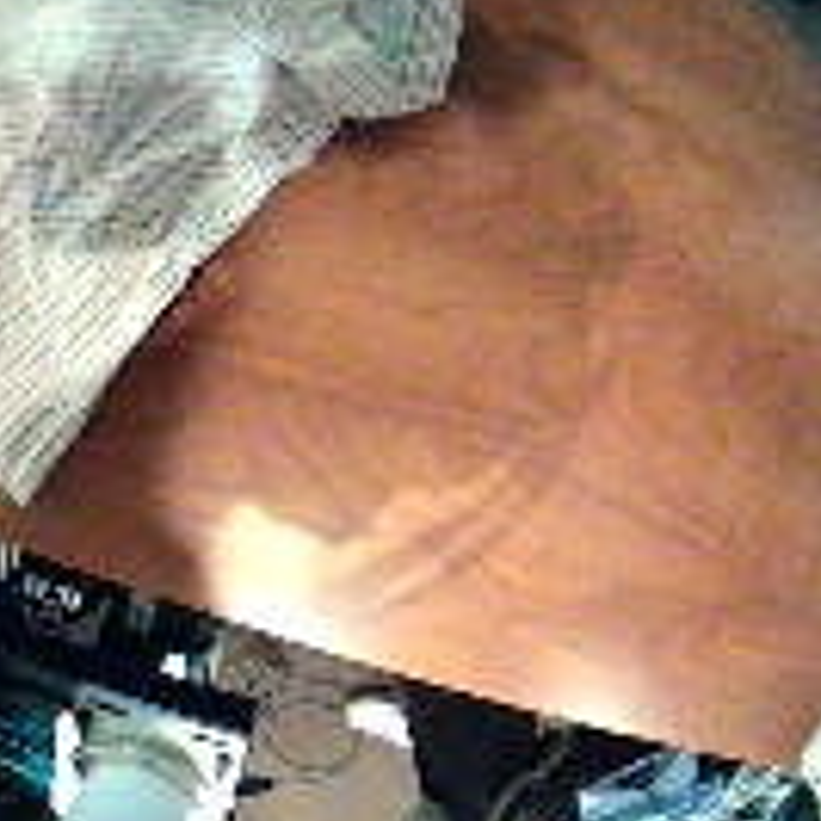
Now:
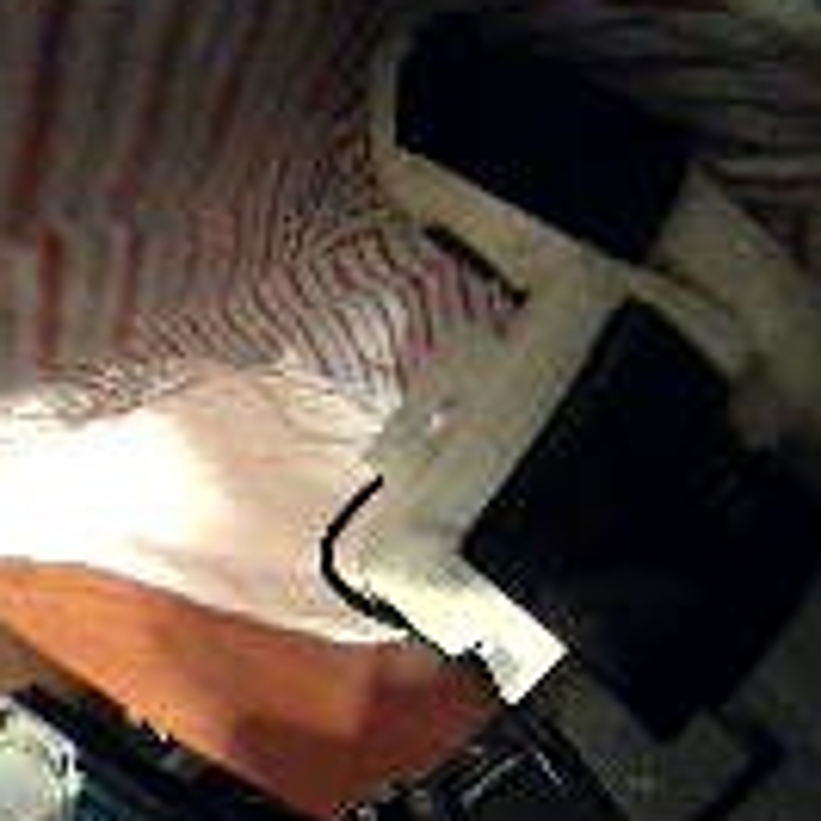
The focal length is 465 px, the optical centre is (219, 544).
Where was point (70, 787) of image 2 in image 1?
out of view
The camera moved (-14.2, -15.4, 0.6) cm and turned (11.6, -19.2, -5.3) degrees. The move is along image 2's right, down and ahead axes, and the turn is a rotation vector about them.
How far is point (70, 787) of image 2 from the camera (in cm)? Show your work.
In image 1: out of view, so can't triangulate
Depth by eye ≈ 46.1 cm
